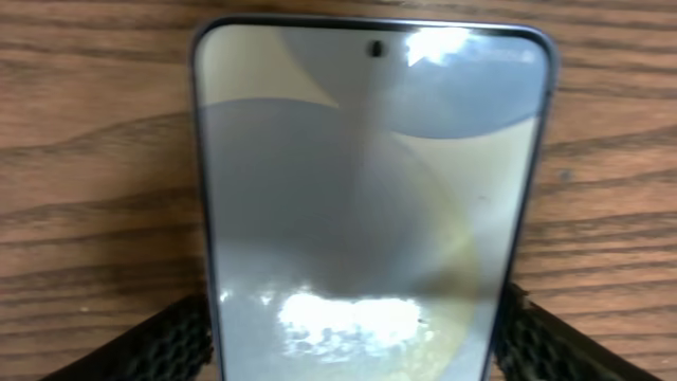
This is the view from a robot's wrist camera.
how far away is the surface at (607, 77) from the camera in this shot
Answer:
approx. 8.0 cm
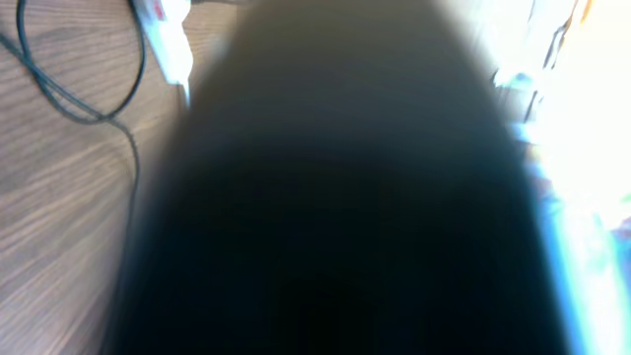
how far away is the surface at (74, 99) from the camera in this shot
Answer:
approx. 32.2 cm
